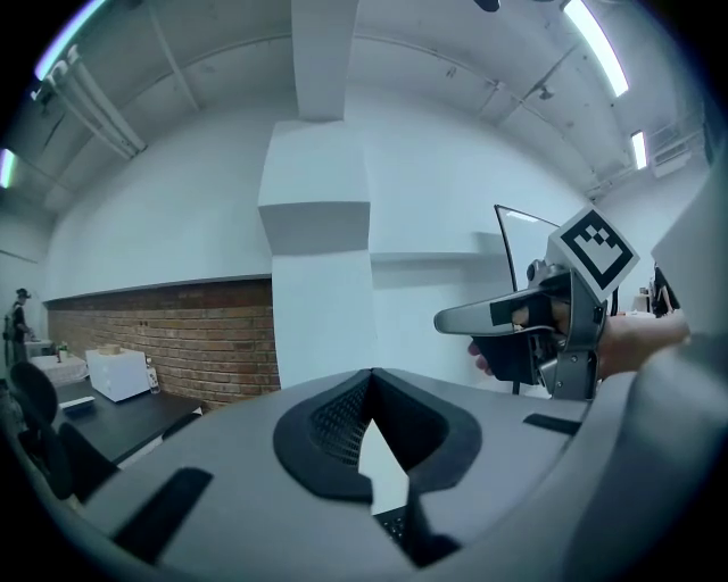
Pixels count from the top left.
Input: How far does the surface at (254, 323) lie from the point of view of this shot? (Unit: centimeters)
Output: ~78 cm
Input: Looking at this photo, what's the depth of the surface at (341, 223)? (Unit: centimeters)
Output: ~62 cm
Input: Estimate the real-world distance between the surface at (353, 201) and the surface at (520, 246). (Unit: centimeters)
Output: ~91 cm
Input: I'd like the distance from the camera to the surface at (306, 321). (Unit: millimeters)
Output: ~641 mm
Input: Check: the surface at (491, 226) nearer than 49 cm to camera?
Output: nope
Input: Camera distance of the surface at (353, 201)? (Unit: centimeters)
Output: ~57 cm
